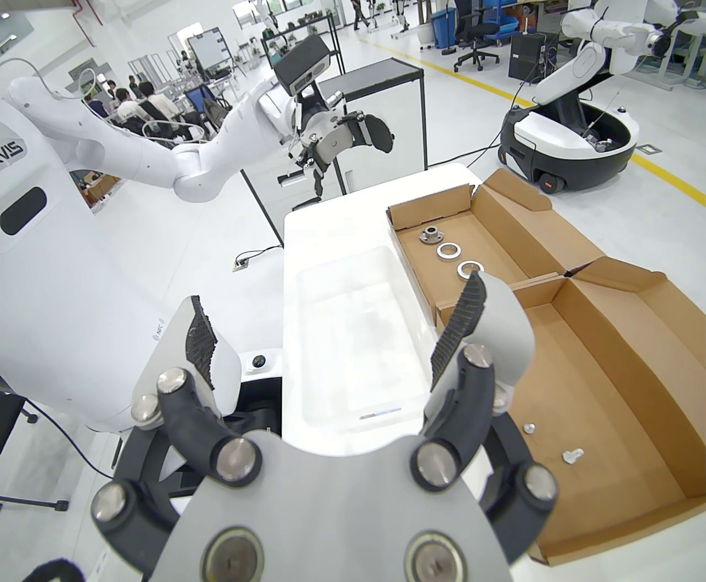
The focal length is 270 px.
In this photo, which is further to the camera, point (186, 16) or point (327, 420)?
point (186, 16)

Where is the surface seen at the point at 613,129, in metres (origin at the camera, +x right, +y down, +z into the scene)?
(1.573, -0.867, 1.378)

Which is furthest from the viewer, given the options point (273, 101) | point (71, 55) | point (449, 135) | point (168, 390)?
point (71, 55)

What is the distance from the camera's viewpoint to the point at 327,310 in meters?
0.577

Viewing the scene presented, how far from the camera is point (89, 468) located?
3.861 feet

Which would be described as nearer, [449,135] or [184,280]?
[184,280]

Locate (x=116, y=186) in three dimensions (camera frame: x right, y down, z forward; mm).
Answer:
(-3853, -1596, 4401)

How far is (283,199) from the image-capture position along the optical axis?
1.150m

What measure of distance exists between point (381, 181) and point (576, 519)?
1123 millimetres

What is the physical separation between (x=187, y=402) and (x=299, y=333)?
0.486 m

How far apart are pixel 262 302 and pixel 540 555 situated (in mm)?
1546

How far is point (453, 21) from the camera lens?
359.0 cm

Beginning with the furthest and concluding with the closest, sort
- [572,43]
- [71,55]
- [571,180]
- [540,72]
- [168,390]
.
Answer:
1. [71,55]
2. [572,43]
3. [540,72]
4. [571,180]
5. [168,390]

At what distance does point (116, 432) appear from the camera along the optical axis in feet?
1.274

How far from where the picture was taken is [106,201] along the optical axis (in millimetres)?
4034

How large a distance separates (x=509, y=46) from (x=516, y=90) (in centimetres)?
195.0

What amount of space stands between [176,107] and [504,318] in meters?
4.969

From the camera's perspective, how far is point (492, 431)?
0.076 m

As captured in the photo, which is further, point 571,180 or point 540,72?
point 540,72

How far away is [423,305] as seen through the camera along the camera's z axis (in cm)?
50.9

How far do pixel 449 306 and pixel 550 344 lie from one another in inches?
6.84

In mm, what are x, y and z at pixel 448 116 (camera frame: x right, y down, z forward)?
(1089, -1671, 2638)

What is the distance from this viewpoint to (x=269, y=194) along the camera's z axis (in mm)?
1127
